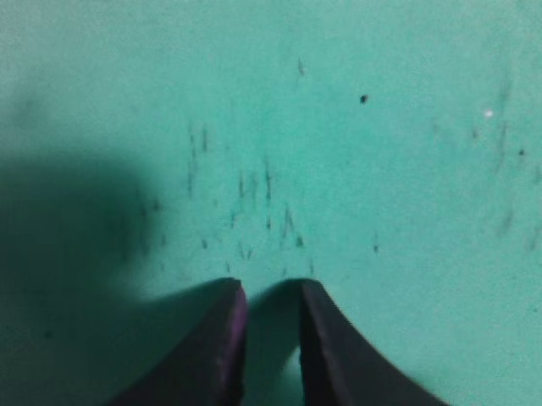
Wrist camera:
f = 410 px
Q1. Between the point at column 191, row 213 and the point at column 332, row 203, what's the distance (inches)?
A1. 1.6 in.

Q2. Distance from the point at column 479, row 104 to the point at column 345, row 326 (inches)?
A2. 2.5 in.

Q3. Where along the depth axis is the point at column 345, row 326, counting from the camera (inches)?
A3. 3.5 in.

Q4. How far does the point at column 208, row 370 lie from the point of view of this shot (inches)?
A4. 2.9 in.

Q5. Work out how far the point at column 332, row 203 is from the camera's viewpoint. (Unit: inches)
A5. 4.6 in.

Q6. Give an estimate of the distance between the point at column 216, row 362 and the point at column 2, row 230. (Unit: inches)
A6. 3.3 in.

